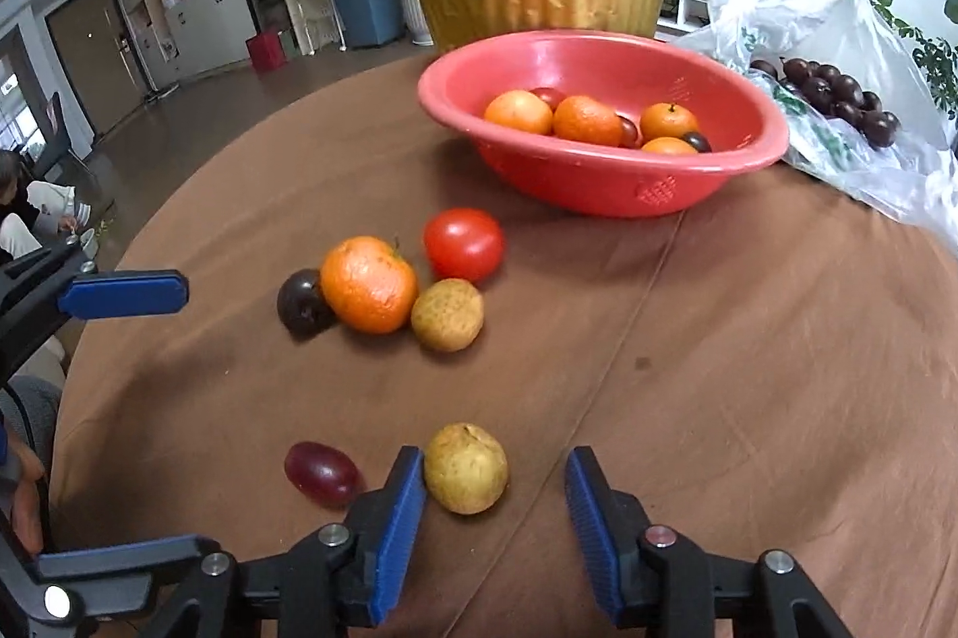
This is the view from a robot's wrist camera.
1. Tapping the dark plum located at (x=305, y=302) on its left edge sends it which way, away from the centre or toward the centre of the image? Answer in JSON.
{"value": "toward the centre"}
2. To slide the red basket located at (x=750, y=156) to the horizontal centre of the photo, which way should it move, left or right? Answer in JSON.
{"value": "left"}
